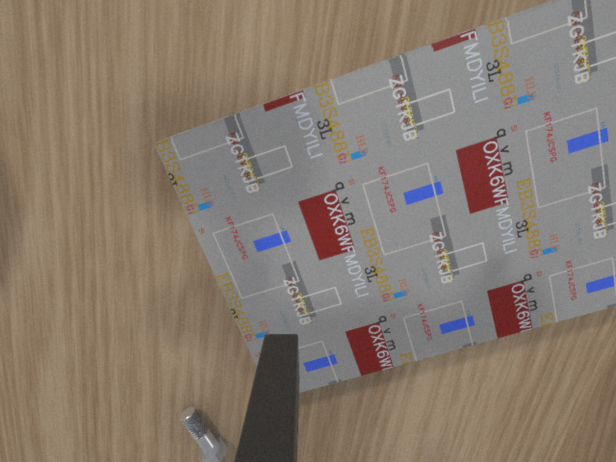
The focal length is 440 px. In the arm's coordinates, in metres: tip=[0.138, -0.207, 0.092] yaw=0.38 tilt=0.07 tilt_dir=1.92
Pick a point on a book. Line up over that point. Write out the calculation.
Book: pixel (418, 195)
Where the gripper would land: (409, 230)
Gap right in the image ≈ 0.002 m
Gap up in the image ≈ 0.014 m
Image right, in the arm's axes = (cos(yaw), sin(yaw)) = (cos(0.38), sin(0.38)) = (0.929, 0.371)
Image up, in the arm's axes = (-sin(yaw), cos(yaw)) = (-0.371, 0.929)
Move = gap right × image right + gap up × image up = 0.002 × (0.929, 0.371) + 0.014 × (-0.371, 0.929) = (-0.003, 0.014) m
Target = tip + move = (0.138, -0.207) + (-0.003, 0.014) = (0.135, -0.193) m
Distance to move = √((-0.003)² + 0.014²) = 0.014 m
Already lined up (within 0.02 m)? 0.014 < 0.02, so yes
